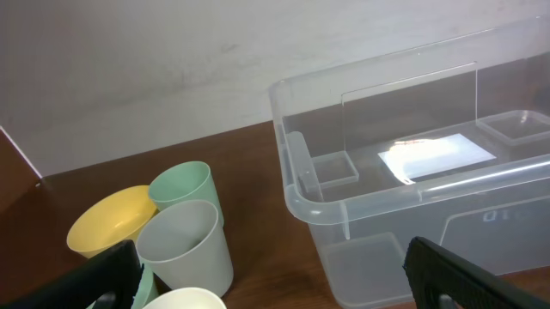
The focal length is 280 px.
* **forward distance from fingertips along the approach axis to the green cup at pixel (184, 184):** 23.7 cm.
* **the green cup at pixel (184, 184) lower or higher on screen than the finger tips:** Higher.
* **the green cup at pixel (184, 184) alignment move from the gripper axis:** Left by 11.9 cm; down by 12.1 cm.
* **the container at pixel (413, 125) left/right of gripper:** Right.
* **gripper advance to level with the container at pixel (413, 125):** 32.8 cm.
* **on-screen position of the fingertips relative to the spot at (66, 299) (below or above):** Above.
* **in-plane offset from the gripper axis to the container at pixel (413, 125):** Right by 20.9 cm; down by 7.3 cm.
